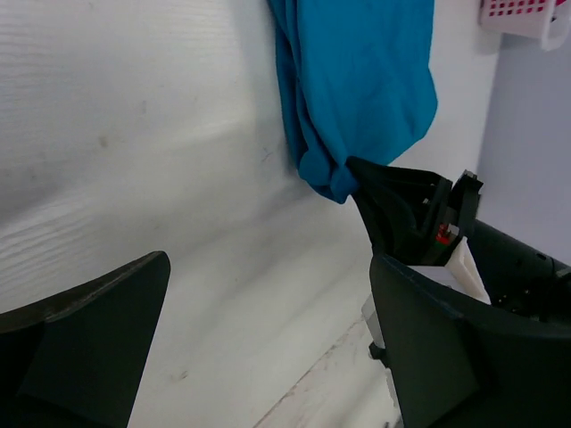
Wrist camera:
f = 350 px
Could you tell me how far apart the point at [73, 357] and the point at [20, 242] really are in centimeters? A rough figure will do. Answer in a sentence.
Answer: Measured point to point, the point at [73, 357] and the point at [20, 242] are 12 cm apart.
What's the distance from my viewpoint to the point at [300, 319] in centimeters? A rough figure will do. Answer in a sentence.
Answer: From where the picture was taken, the point at [300, 319] is about 39 cm away.
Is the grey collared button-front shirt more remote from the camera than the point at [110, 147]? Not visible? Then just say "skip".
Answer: skip
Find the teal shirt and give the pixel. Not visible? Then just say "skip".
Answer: [357, 80]
